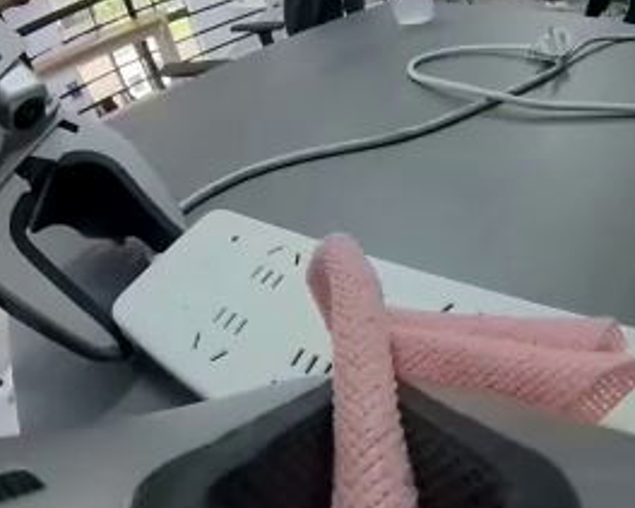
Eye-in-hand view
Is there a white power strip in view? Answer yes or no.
Yes.
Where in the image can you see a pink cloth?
column 378, row 326
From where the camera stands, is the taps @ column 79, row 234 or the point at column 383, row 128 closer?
Not in this picture.
